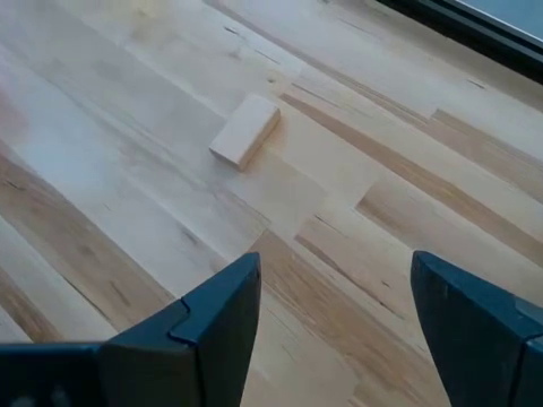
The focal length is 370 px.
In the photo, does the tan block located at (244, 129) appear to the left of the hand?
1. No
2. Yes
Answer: 2.
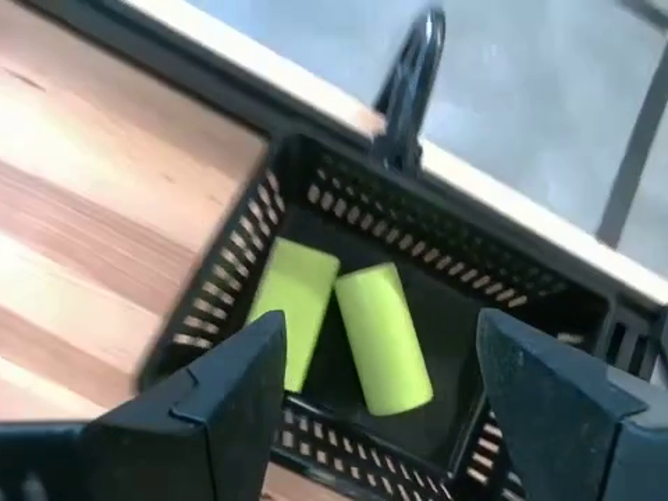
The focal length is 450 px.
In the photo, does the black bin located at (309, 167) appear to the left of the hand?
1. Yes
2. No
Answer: 1.
